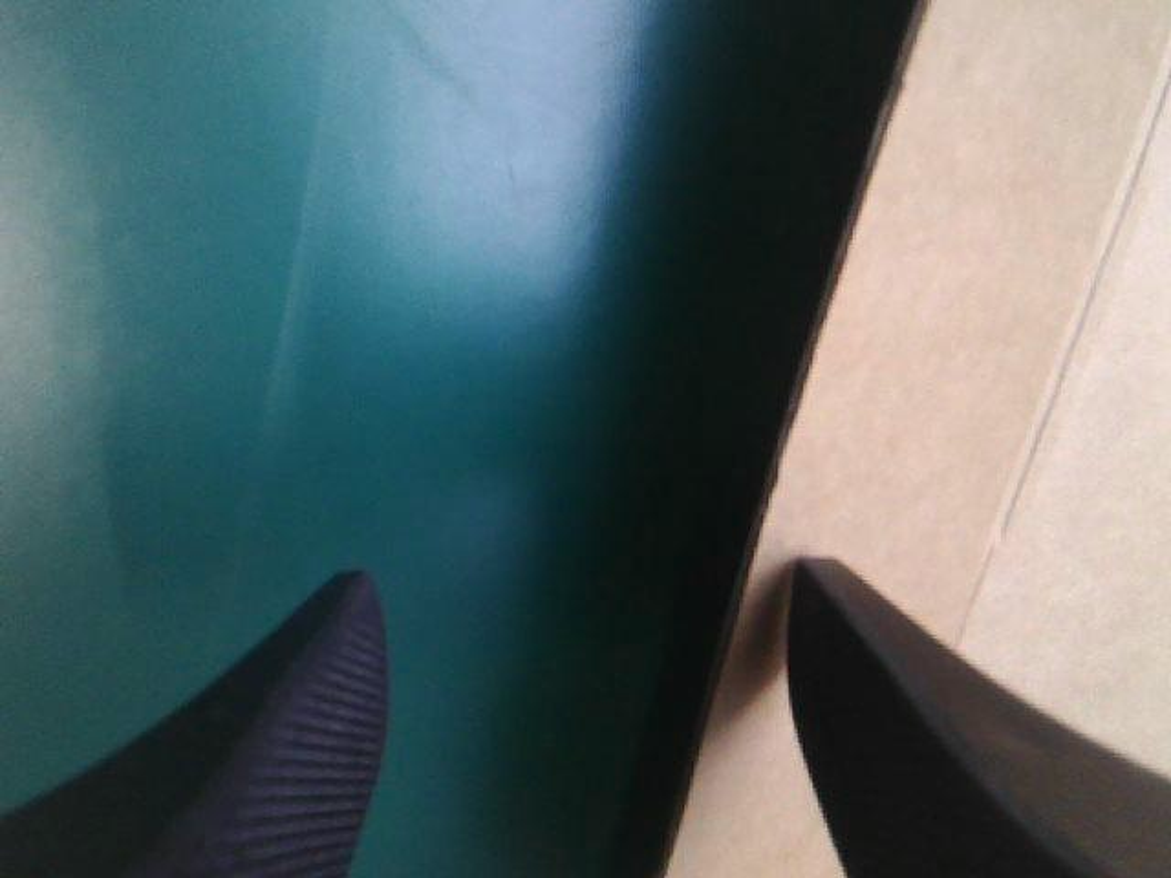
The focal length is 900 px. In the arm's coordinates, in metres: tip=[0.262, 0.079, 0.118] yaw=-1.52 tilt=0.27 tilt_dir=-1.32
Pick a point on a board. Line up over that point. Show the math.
Board: at (1025, 366)
Where the gripper would land: (518, 497)
Error right in the picture ≈ 0.075 m
Error up in the picture ≈ 0.025 m
Picture right, in the arm's axes = (cos(yaw), sin(yaw)) = (cos(-1.52), sin(-1.52)) = (0.051, -0.999)
Picture up, in the arm's axes = (-sin(yaw), cos(yaw)) = (0.999, 0.051)
Move = error right × picture right + error up × picture up = 0.075 × (0.051, -0.999) + 0.025 × (0.999, 0.051) = (0.029, -0.074) m
Target = tip + move = (0.262, 0.079) + (0.029, -0.074) = (0.291, 0.005) m
Distance to move = √(0.029² + (-0.074)²) = 0.079 m
Lined up before moving (within 0.02 m)? 0.079 ≥ 0.02, so no
